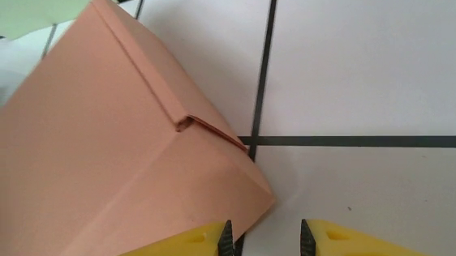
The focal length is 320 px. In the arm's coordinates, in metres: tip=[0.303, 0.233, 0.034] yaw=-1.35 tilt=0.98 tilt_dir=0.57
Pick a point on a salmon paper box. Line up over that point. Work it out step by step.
Salmon paper box: pixel (122, 160)
Where the gripper would land: (298, 241)
Offset right in the image: about -0.045 m
Offset up in the image: about 0.025 m
Image right, in the arm's axes = (cos(yaw), sin(yaw)) = (cos(-1.35), sin(-1.35)) = (0.219, -0.976)
Image up, in the arm's axes = (-sin(yaw), cos(yaw)) = (0.976, 0.219)
Move = offset right * image right + offset up * image up = -0.045 * (0.219, -0.976) + 0.025 * (0.976, 0.219) = (0.015, 0.049) m
New position = tip + move = (0.303, 0.233) + (0.015, 0.049) = (0.318, 0.282) m
Length of the move = sqrt(0.015^2 + 0.049^2) = 0.051 m
Lined up already (within 0.02 m)? 0.051 >= 0.02, so no
